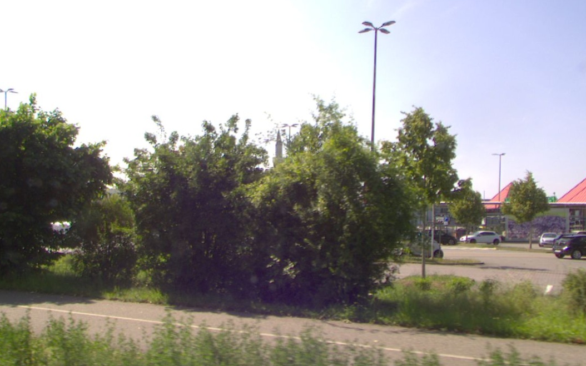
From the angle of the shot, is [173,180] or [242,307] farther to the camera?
[173,180]

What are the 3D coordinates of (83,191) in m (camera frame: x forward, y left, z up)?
(18.34, 7.28, -0.27)

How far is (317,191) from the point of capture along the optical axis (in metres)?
11.5

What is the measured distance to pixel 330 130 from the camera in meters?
10.9

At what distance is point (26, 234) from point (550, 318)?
13342mm

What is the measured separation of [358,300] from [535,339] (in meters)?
3.23

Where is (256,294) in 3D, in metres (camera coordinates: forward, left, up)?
(11.05, 0.75, -2.19)

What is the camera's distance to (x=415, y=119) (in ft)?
60.9

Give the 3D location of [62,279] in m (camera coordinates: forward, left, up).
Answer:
(13.21, 5.85, -2.35)

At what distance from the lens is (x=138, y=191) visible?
39.6 ft

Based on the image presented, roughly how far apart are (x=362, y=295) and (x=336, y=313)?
1121 mm

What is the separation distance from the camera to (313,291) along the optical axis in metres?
11.2

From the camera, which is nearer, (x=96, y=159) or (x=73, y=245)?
(x=73, y=245)

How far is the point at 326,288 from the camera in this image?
10.0 m

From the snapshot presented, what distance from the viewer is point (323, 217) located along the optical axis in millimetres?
10419

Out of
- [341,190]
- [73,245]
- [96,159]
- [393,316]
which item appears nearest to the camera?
[393,316]

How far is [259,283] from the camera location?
11139 mm

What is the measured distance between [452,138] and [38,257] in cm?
1361

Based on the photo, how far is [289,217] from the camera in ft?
36.1

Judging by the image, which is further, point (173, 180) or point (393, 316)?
point (173, 180)

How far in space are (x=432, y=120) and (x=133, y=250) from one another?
412 inches

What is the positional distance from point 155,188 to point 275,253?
3.28 meters

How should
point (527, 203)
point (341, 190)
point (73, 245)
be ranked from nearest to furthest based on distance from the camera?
point (341, 190), point (73, 245), point (527, 203)
